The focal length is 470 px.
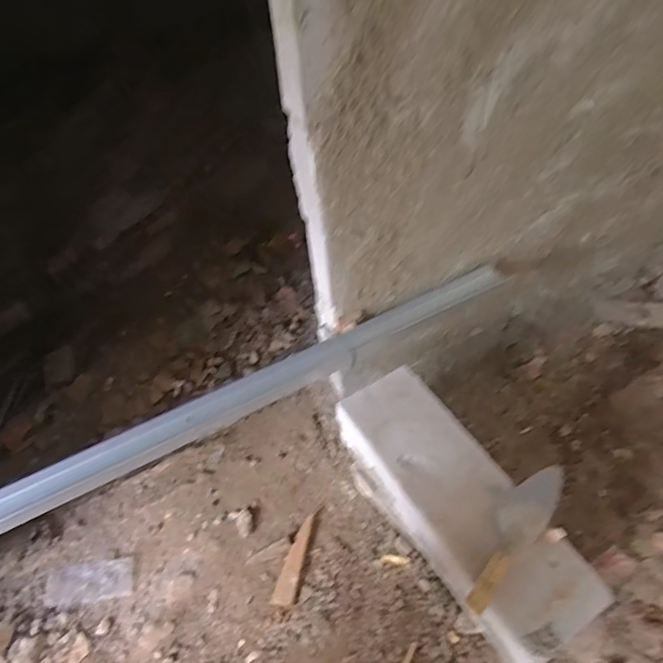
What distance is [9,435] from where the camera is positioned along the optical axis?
4.473 feet

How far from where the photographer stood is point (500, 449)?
1228 millimetres

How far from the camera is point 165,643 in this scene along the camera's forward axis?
1.025 metres

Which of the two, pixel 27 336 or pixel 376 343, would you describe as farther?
pixel 27 336

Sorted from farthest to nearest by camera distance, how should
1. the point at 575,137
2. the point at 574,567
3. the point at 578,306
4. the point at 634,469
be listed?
the point at 578,306, the point at 634,469, the point at 575,137, the point at 574,567

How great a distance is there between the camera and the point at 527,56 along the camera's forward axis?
809 millimetres

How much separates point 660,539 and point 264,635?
35.26 inches

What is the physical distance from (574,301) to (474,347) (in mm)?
397

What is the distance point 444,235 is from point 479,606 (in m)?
0.711

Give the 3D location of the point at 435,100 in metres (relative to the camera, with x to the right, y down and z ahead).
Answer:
(0.170, -0.379, 0.778)

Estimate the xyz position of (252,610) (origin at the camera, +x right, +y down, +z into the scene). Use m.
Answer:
(-0.175, 0.615, 1.045)

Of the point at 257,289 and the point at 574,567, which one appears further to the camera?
the point at 257,289

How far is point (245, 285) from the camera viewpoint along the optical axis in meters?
1.697

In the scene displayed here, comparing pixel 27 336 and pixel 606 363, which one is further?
pixel 27 336

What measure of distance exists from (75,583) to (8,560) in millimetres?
173

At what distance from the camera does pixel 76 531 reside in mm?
1163

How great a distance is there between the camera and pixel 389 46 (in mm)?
678

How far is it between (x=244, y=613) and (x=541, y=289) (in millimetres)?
1137

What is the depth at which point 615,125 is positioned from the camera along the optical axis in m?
1.058

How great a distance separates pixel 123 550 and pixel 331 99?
3.605 feet

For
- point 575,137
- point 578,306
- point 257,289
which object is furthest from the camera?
point 257,289

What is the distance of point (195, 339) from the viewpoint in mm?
1552

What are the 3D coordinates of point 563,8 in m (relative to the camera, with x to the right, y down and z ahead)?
(0.380, -0.530, 0.776)
